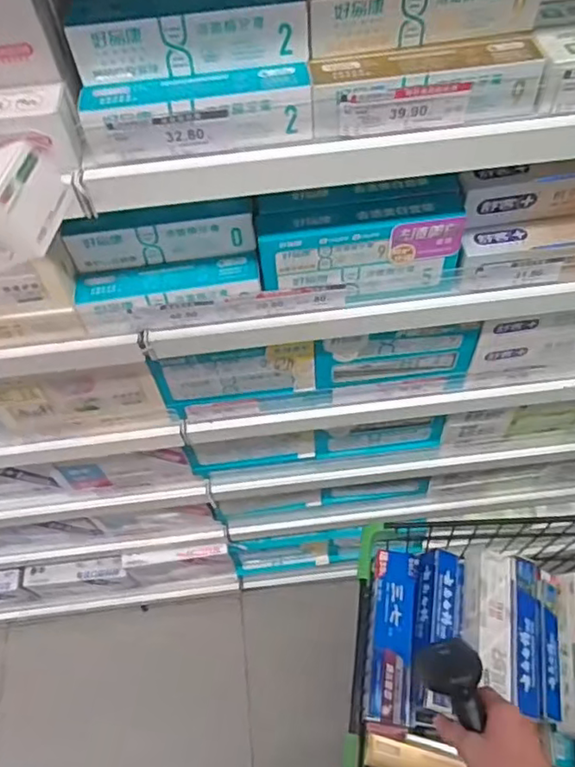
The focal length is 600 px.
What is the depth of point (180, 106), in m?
0.489
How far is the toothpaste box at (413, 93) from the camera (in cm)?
51.2
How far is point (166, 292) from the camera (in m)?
0.672
